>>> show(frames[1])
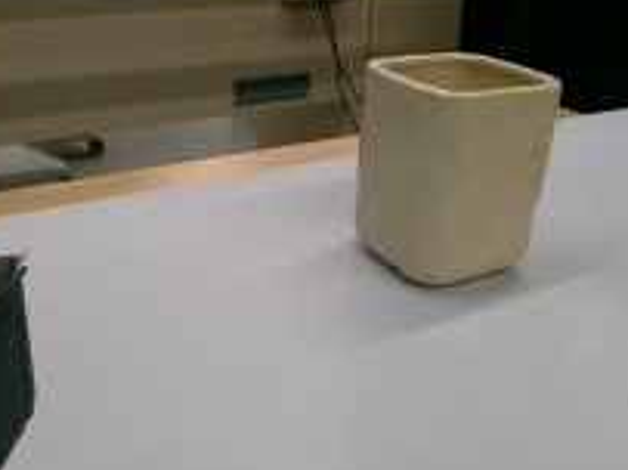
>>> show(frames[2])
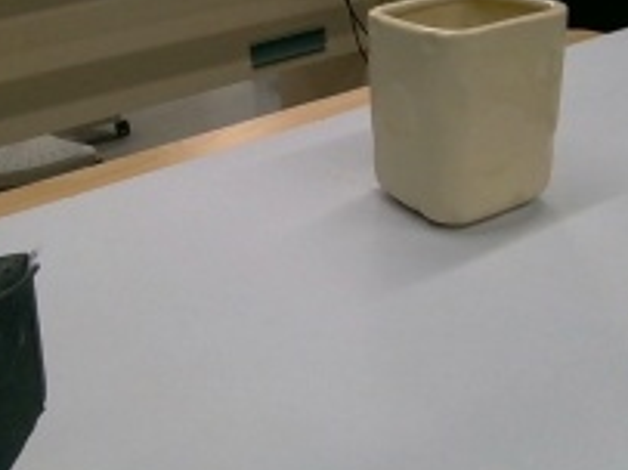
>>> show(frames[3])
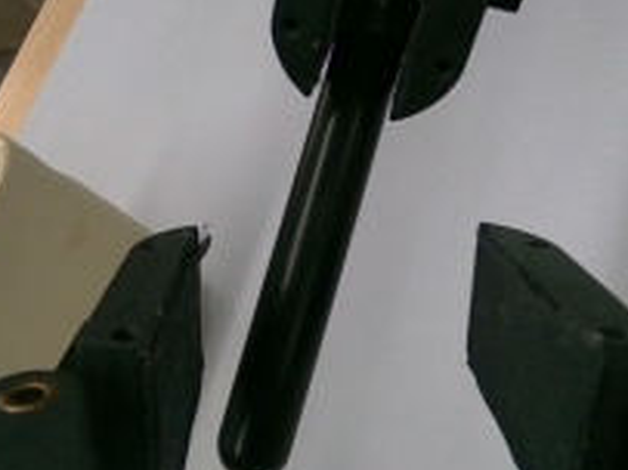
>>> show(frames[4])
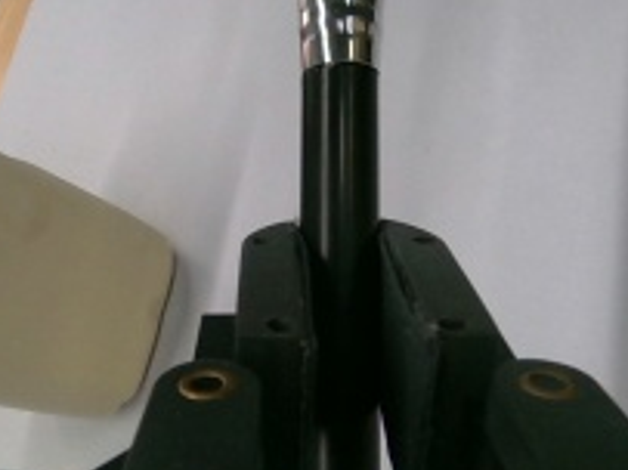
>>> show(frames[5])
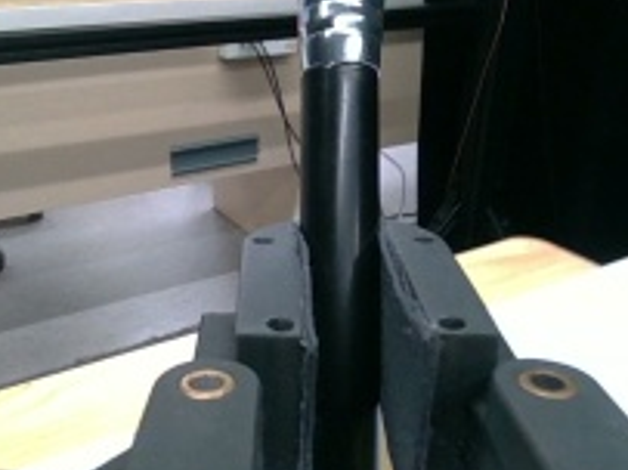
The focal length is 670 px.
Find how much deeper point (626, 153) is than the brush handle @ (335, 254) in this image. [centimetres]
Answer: The distance from the camera to point (626, 153) minus the distance to the brush handle @ (335, 254) comes out to 121.0 centimeters.
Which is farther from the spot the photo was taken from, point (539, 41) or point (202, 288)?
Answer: Of point (539, 41) and point (202, 288), the camera is farther from point (202, 288).
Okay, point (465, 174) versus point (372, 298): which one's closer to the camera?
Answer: Of point (465, 174) and point (372, 298), the camera is closer to point (372, 298).
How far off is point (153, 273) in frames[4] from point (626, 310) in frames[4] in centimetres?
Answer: A string stretched from point (626, 310) in frames[4] to point (153, 273) in frames[4] would measure 16.6 centimeters.
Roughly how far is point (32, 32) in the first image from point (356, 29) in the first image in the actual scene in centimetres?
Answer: Point (32, 32) in the first image and point (356, 29) in the first image are 76.8 centimeters apart.
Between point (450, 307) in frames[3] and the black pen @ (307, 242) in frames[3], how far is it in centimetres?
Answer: The estimated distance from point (450, 307) in frames[3] to the black pen @ (307, 242) in frames[3] is 13.2 centimeters.
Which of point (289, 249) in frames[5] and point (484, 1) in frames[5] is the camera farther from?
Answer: Measured from the camera, the farther of point (289, 249) in frames[5] and point (484, 1) in frames[5] is point (484, 1) in frames[5].
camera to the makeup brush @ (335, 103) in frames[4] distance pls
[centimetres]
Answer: Looking through the camera, the makeup brush @ (335, 103) in frames[4] is about 10.1 centimeters away.
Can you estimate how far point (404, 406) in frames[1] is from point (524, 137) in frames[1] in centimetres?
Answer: The distance from point (524, 137) in frames[1] to point (404, 406) in frames[1] is 14.9 centimeters.
